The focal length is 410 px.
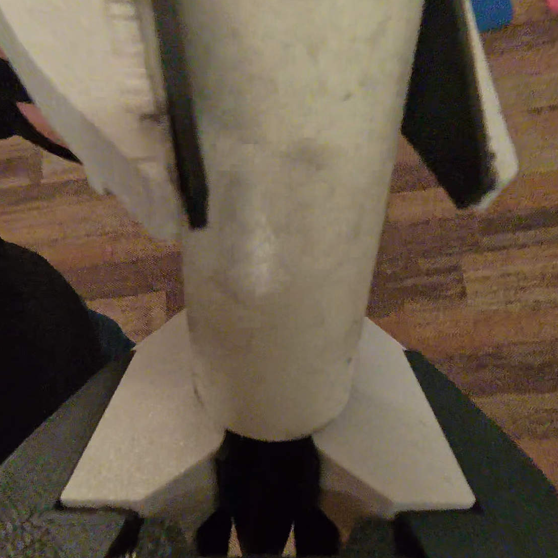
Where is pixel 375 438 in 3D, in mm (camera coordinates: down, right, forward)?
(29, 17, 72)

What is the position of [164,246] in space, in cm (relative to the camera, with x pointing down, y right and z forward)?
(-10.9, -42.3, 149.0)

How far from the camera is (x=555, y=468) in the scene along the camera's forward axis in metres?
1.14

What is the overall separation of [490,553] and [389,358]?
1.66 inches

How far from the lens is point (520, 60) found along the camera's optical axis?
60.99 inches

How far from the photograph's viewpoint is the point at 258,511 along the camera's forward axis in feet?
0.29

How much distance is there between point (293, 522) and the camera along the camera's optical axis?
0.304 ft

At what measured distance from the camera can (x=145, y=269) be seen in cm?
147.2

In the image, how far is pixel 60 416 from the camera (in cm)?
7.4

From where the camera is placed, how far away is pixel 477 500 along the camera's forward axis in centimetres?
6.2

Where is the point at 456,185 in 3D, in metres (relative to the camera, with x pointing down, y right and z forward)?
(-0.011, 0.021, 0.050)

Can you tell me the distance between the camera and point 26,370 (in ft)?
1.02

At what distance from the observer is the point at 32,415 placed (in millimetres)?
302
